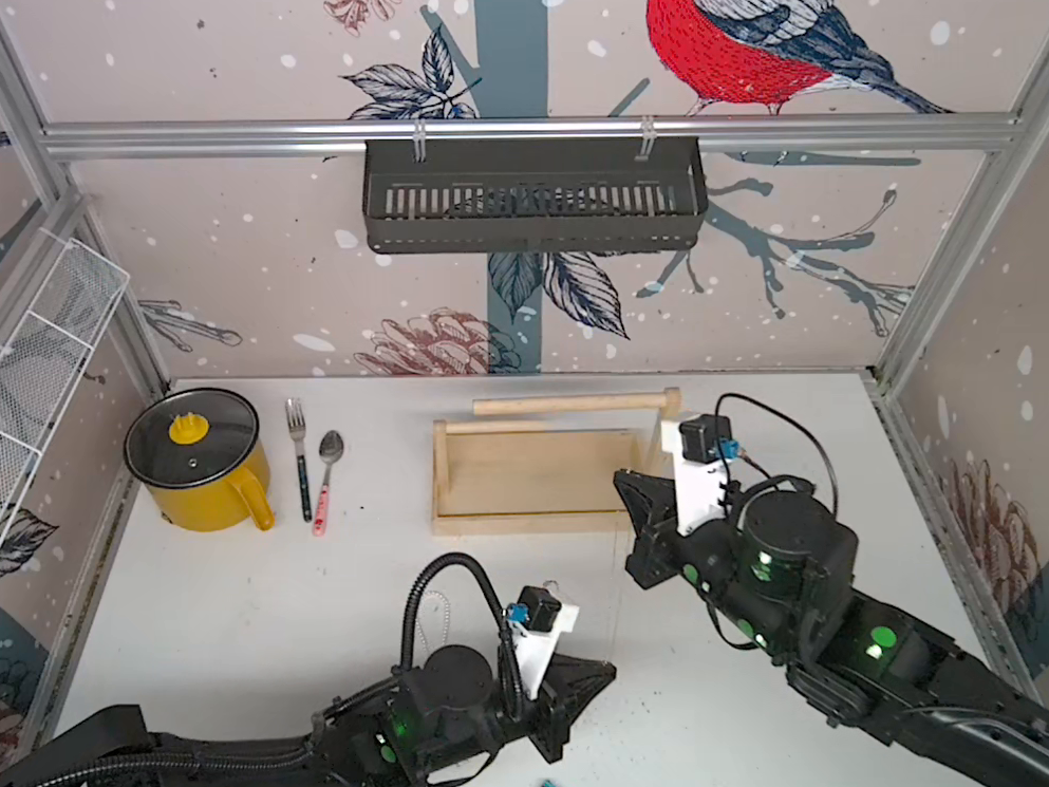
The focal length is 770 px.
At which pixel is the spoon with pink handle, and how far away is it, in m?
(332, 445), 1.130 m
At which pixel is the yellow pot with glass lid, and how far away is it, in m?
(204, 457), 0.976 m
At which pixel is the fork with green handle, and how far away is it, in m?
(294, 408), 1.178 m
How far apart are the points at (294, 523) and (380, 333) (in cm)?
34.1
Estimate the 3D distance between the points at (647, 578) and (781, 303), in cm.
72.4
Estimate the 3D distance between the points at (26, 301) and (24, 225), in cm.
16.4
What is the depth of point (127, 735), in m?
0.468
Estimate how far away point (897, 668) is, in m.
0.505
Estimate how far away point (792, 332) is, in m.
1.218
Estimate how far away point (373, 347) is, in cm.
123.7
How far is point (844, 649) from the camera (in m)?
0.521
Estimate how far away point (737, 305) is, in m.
1.181
